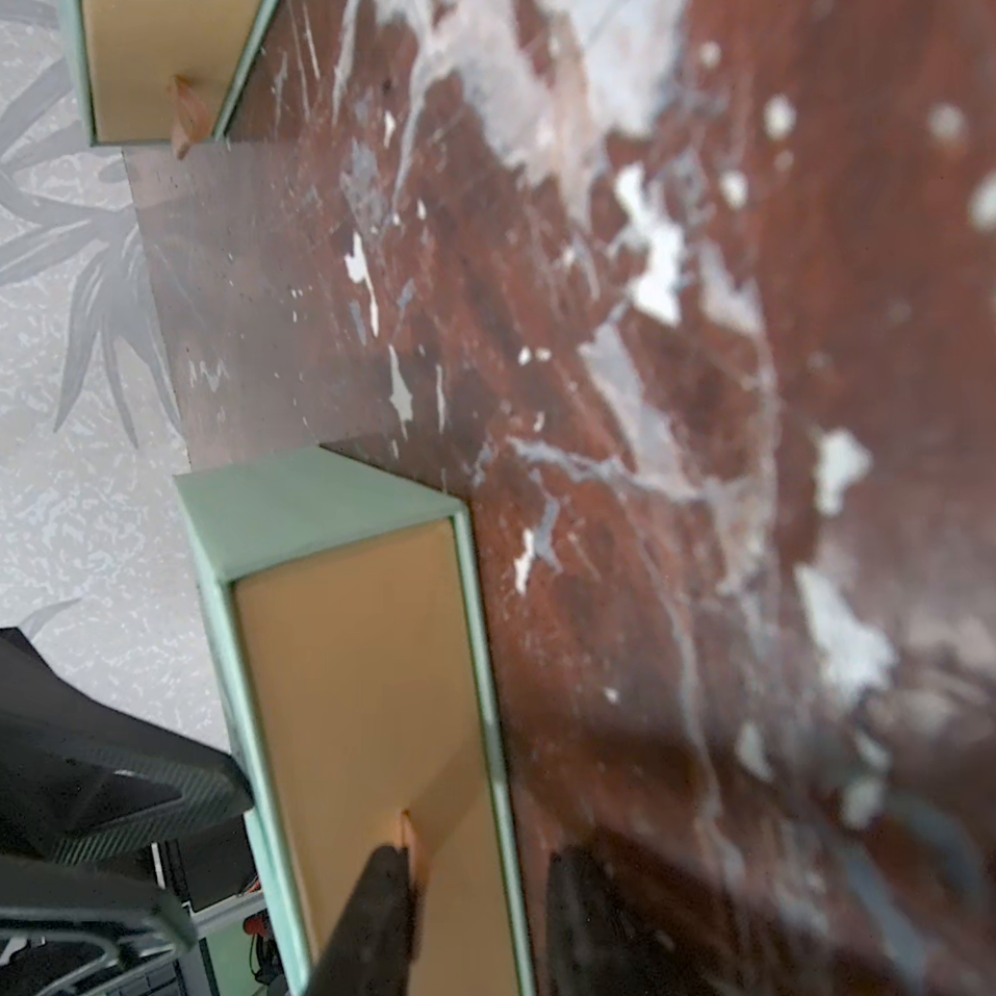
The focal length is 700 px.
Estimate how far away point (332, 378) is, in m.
0.154
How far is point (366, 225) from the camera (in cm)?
11.7
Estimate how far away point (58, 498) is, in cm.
68.9
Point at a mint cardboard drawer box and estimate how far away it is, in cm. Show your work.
Pixel: (338, 582)
Endpoints: (255, 797), (501, 747)
Size in the image = √((501 − 255)² + (797 − 747)²) = 251 px
Actual size ≈ 3.6 cm
Depth = focal length × actual size ÷ size in the image = 700 × 3.6 ÷ 251 = 10.0 cm
